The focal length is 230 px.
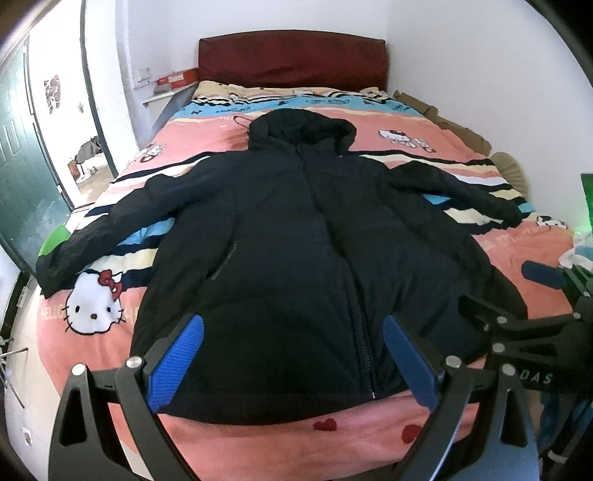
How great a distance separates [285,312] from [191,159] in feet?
1.911

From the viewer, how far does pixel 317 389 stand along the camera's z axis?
19.1cm

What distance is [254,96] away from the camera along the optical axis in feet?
4.100

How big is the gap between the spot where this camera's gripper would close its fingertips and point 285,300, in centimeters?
11.2

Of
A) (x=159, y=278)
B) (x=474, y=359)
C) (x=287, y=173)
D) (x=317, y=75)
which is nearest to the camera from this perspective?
(x=474, y=359)

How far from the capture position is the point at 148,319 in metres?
0.223

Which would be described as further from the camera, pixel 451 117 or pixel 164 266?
pixel 451 117

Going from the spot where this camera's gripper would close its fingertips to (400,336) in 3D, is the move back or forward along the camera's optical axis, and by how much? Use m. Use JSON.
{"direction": "back", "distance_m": 0.041}

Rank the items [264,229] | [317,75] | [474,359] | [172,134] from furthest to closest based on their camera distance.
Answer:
[317,75] > [172,134] > [264,229] > [474,359]

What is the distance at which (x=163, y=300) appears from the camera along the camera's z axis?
0.243 metres

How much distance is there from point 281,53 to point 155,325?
1.814 m

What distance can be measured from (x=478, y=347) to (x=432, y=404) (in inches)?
9.55

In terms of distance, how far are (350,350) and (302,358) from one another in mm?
50

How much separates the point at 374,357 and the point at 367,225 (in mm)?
202

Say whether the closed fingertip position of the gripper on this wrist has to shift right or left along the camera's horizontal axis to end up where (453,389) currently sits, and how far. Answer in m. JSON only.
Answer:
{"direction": "right", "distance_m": 0.050}

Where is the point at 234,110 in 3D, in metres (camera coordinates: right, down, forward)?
(-0.322, -0.747, 1.035)

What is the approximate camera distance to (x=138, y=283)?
293mm

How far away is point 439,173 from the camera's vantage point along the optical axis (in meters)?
0.452

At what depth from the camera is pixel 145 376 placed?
57mm

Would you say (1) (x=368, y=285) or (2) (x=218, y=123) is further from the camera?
(2) (x=218, y=123)

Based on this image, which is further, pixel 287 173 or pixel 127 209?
pixel 287 173

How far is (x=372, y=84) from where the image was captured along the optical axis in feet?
4.631

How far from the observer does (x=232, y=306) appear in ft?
0.753

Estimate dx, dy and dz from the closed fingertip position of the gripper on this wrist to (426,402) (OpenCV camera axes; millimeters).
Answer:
(48, 20, -73)

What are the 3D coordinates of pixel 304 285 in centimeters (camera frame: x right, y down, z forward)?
(1.1, 4.0, 25.6)

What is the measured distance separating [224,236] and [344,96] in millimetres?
1424

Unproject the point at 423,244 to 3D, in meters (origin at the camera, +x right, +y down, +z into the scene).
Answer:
(0.189, -0.007, 0.295)
